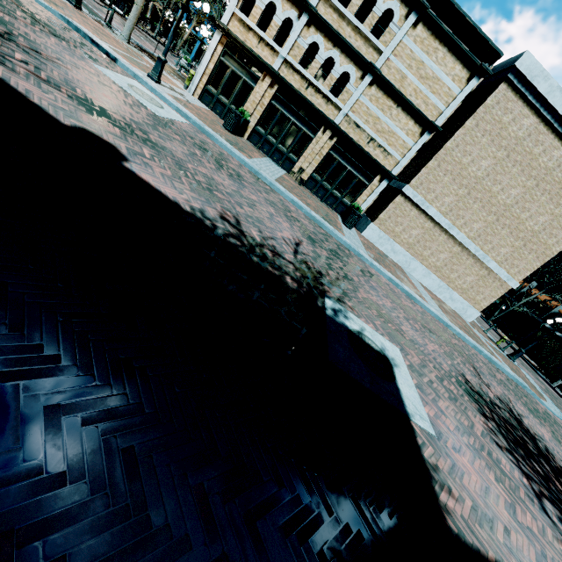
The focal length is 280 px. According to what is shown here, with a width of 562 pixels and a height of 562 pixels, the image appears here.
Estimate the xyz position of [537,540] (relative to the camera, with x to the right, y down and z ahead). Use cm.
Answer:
(344, 348, 377)

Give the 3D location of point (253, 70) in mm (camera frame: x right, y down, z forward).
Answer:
(-1387, -10548, 14094)

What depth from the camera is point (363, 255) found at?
1109cm

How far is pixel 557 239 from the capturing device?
51.2 feet

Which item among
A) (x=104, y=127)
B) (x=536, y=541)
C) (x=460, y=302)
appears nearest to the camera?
(x=536, y=541)

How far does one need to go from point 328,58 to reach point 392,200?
773 cm

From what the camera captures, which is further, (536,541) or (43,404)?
(536,541)

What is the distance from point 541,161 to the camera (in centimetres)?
1419

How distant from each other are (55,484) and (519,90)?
19.7m

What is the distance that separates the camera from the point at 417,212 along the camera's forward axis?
15.8m

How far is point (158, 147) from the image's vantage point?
5.86m

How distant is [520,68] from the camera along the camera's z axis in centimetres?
1261

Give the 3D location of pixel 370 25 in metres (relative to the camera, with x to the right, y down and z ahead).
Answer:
(4.04, -11.61, 12.74)

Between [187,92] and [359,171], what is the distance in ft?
32.2

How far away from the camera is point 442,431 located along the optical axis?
14.3 feet

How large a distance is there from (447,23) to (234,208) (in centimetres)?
1440

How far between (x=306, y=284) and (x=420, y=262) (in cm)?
1415

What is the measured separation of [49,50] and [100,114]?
8.72ft

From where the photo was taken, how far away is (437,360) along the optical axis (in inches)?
284

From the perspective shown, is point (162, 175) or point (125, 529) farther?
point (162, 175)

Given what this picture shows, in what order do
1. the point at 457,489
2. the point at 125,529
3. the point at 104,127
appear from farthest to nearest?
the point at 104,127 > the point at 457,489 > the point at 125,529

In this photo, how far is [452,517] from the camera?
3012 mm

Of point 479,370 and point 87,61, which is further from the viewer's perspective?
point 479,370
